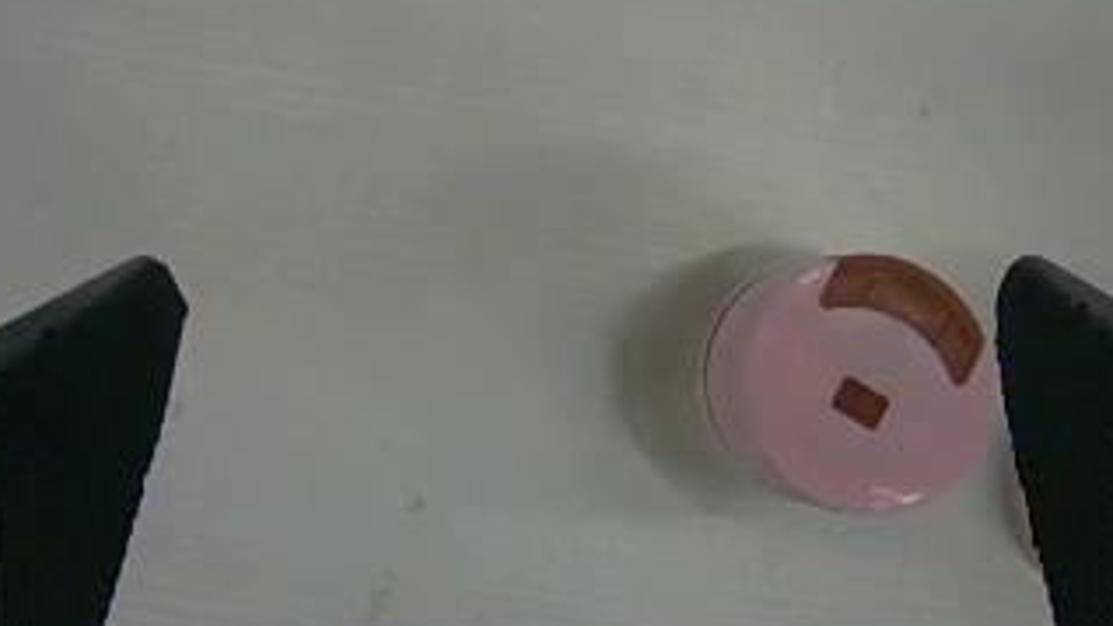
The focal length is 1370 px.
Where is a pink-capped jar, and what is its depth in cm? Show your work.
Position in the image: (845, 368)
Opposite edges: (848, 257), (848, 512)
Apparent size = 512 - 257 = 255 px
Actual size: about 4.5 cm
Depth = focal length * actual size / apparent size = 1370 * 4.5 / 255 = 24.2 cm
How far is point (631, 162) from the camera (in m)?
0.352
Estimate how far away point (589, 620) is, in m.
0.331
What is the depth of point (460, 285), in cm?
34.0
